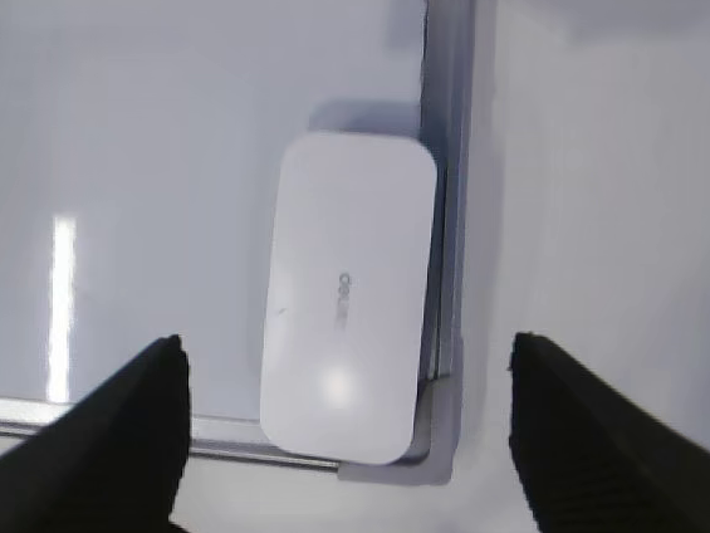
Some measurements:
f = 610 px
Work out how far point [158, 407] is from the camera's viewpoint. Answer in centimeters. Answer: About 10.4 centimeters from the camera.
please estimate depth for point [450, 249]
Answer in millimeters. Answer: I'd estimate 255 millimeters.
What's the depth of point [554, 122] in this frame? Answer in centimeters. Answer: 25.8 centimeters or so.
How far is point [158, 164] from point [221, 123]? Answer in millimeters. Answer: Around 34 millimeters.
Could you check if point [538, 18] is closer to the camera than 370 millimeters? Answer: Yes.
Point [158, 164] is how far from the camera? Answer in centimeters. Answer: Depth: 27.6 centimeters.
